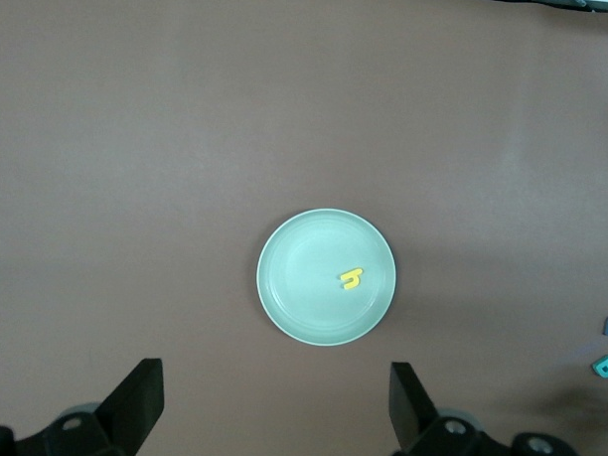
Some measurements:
The depth of the spot at pixel x=50, y=255 is 566 mm.
In the real scene, the spot at pixel x=203, y=272 and the spot at pixel x=297, y=411 are separated by 259 mm, point to point.
distance from the spot at pixel x=269, y=448 to the spot at pixel x=73, y=331 is roughly 351 mm
